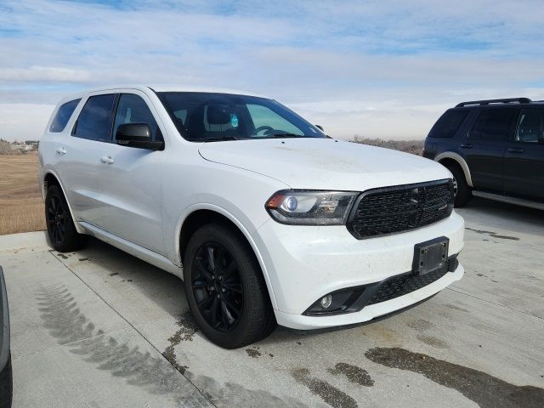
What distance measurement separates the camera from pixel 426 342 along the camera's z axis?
2.95 metres

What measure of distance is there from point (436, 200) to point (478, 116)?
5467 mm

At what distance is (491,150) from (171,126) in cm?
581

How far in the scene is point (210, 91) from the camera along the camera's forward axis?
12.8 feet

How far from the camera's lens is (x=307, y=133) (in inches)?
156

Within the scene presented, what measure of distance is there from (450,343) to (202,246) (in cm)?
172

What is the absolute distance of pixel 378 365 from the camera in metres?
2.67

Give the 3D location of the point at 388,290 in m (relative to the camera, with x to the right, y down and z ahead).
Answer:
(0.67, 0.50, 2.62)

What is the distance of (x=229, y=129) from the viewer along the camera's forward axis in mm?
3516

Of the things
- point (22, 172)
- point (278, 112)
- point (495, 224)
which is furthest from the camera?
point (22, 172)

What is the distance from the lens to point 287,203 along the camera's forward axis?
7.90 ft

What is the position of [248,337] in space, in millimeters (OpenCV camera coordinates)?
(-137, 777, 2654)

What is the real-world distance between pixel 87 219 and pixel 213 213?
2.11 metres

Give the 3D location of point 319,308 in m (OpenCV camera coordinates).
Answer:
(0.26, 0.57, 2.46)

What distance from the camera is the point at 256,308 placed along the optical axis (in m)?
2.55

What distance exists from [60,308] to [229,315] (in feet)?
5.08

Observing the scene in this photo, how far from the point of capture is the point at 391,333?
3.07 m

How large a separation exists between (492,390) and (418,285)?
0.68m

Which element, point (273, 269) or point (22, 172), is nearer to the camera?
point (273, 269)

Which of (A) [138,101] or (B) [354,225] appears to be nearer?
(B) [354,225]

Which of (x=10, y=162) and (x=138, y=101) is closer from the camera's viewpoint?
(x=138, y=101)

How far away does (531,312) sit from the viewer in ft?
11.4

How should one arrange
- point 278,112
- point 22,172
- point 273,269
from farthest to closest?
point 22,172 → point 278,112 → point 273,269
